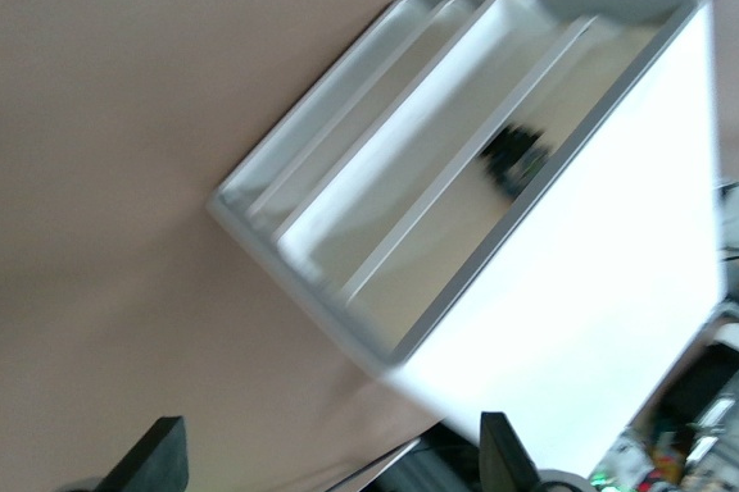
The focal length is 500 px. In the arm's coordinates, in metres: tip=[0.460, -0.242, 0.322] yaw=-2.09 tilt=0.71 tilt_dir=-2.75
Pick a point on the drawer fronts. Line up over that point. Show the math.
Drawer fronts: at (453, 168)
Going straight down, the gripper lands at: (124, 157)
Error right in the image ≈ 0.158 m
Error up in the image ≈ 0.019 m (as if seen from straight overhead; perspective puts the point's pixel below the landing spot)
Image right, in the arm's axes = (cos(yaw), sin(yaw)) = (cos(-2.09), sin(-2.09)) = (-0.496, -0.868)
Image up, in the arm's axes = (-sin(yaw), cos(yaw)) = (0.868, -0.496)
Move = error right * image right + error up * image up = 0.158 * (-0.496, -0.868) + 0.019 * (0.868, -0.496) = (-0.062, -0.147) m
New position = tip + move = (0.460, -0.242) + (-0.062, -0.147) = (0.398, -0.389) m
Distance to move = sqrt((-0.062)^2 + (-0.147)^2) = 0.160 m
Lined up before moving (within 0.02 m)? 0.160 >= 0.02, so no
